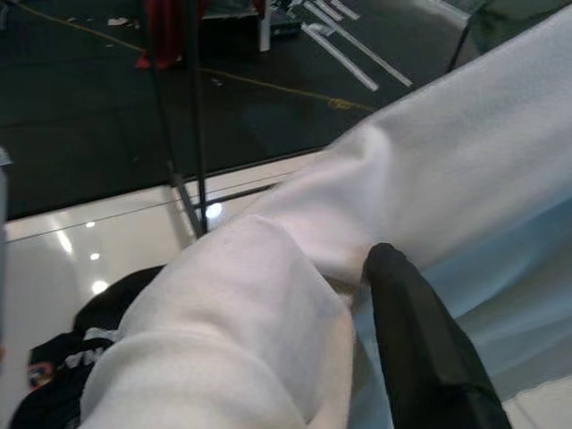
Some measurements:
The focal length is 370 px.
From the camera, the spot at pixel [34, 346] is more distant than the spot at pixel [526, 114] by 675 millimetres.
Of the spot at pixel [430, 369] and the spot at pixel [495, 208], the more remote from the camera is the spot at pixel [495, 208].
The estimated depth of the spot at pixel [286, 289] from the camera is 87 millimetres.
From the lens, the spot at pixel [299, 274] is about 92 millimetres away.
